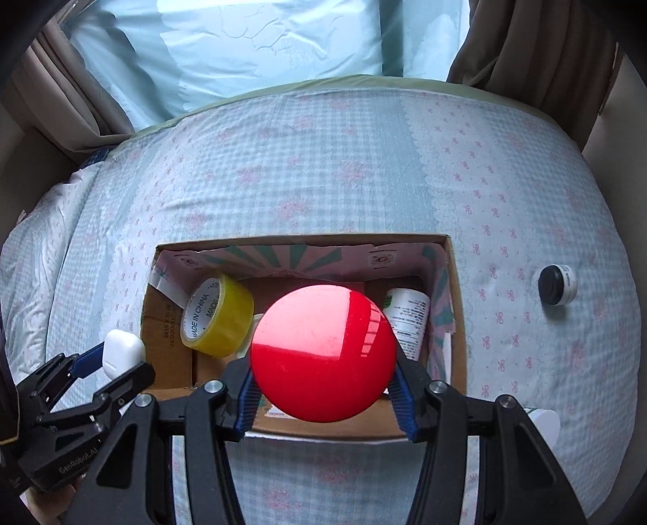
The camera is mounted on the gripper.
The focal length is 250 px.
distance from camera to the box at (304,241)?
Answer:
Approx. 220 mm.
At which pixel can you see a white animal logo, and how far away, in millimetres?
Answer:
No white animal logo in view, so I can't say.
